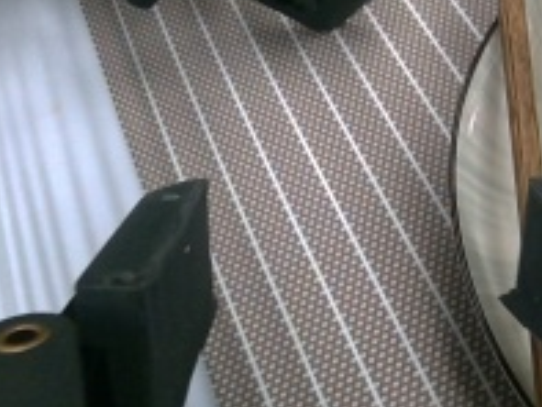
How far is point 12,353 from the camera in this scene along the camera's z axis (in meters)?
0.064

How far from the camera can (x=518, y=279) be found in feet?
0.306

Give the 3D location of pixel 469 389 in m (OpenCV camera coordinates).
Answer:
(0.049, 0.045, 0.144)

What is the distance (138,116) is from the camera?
0.649 feet

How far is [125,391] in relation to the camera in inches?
2.75

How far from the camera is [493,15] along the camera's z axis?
7.21 inches

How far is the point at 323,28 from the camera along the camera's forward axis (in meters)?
0.186

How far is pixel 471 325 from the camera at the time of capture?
14.9 cm

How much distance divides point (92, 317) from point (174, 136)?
12.9cm

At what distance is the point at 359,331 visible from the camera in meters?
0.155

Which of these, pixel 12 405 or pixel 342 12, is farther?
pixel 342 12

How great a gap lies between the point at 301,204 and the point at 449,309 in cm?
5.0

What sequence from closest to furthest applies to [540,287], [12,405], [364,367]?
[12,405]
[540,287]
[364,367]

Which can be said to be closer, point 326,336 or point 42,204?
point 326,336

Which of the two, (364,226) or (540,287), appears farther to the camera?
(364,226)

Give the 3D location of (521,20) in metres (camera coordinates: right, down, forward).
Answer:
(0.060, -0.044, 0.137)

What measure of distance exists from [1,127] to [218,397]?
12.1 cm

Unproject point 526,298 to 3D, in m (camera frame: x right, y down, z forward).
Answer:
(0.040, 0.015, 0.091)

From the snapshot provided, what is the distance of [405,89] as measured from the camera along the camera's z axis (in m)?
0.180

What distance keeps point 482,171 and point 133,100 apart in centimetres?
11.7

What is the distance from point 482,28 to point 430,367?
105 mm

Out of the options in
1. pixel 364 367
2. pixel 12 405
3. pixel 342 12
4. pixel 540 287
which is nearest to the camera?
pixel 12 405

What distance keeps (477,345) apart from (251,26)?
0.408ft
